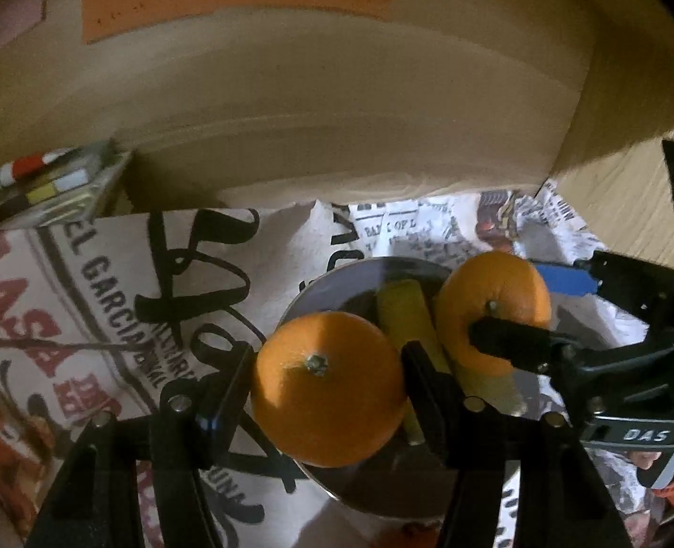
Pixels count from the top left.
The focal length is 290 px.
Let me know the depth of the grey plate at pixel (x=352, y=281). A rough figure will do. 220 mm
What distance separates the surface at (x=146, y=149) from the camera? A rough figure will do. 156 mm
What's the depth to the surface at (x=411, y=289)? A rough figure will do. 194 mm
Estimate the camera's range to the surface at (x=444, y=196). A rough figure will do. 295 mm
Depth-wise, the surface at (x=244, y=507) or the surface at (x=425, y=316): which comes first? the surface at (x=244, y=507)
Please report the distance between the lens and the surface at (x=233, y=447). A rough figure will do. 143 mm
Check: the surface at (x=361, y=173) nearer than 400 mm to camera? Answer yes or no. yes
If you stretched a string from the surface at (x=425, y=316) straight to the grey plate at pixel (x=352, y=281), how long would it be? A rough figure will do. 64 mm
